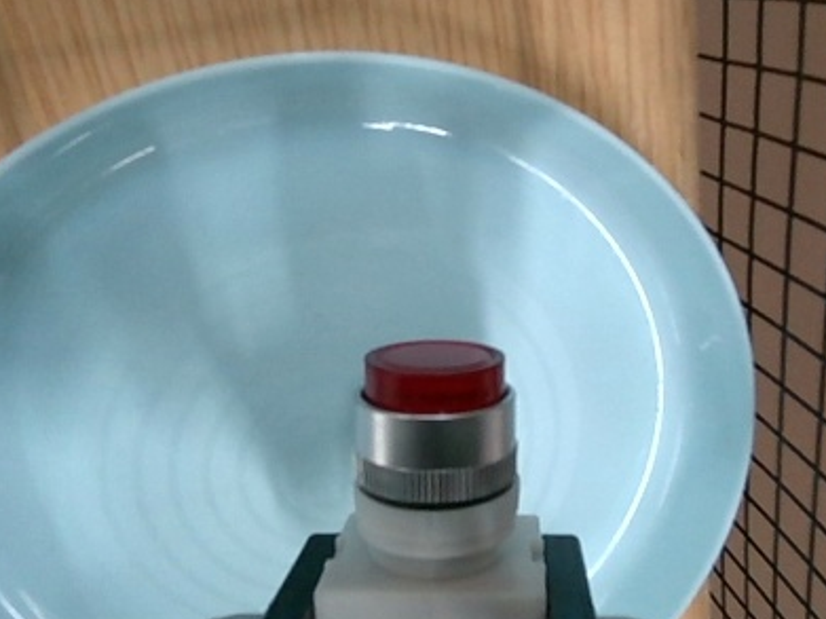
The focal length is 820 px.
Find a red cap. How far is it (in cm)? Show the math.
Position in the image: (413, 377)
Opposite edges: (366, 377), (503, 377)
Size in the image = 503 - 366 = 137 px
True size: about 2.2 cm
Depth = focal length * true size / size in the image = 820 * 2.2 / 137 = 13.2 cm
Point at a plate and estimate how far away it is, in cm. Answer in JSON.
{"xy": [89, 434], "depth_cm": 16.6}
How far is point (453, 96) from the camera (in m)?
0.148
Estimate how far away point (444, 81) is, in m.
0.144
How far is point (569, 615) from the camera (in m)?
0.128
